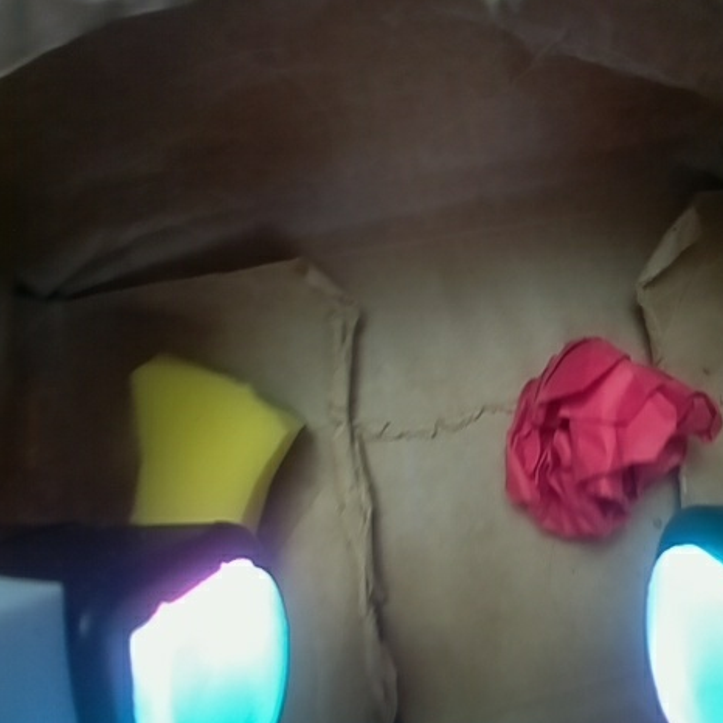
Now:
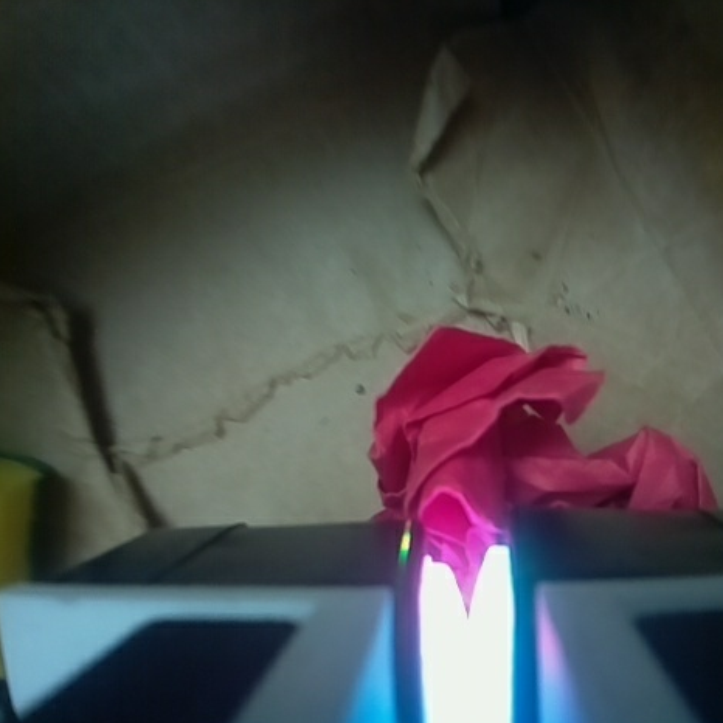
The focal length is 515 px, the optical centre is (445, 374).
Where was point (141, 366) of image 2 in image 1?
[391, 367]
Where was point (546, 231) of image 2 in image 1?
[721, 356]
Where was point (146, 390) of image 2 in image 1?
[389, 385]
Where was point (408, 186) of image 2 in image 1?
[623, 292]
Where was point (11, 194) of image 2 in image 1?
[332, 212]
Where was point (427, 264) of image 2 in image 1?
hidden
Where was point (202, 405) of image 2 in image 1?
[426, 409]
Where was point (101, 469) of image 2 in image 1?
[346, 434]
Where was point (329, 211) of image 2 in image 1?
[559, 294]
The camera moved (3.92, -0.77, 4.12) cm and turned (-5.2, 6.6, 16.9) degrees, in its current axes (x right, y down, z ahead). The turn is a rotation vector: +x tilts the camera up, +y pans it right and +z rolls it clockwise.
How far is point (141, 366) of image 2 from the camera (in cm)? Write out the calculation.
Match in image 1: (391, 367)
Lens distortion: too large to triangulate
Depth ≈ 13.3 cm
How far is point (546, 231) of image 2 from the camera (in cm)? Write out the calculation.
Match in image 1: (721, 356)
Lens distortion: small
Corrected for the turn = (721, 356) rotated by (5.2, -6.6, -16.9) degrees = (630, 243)
Parallax in x = 630 − 546 = 84 px
Pixels from centre = 630 − 445 = 185 px
Depth = (focal length × move right − pixels from centre × move ahead) / parallax = (515 × 3.92 − 185 × 4.12) / 84 = (2018.8 − 762.2) / 84 = 1256.6 / 84 = 15.0 cm
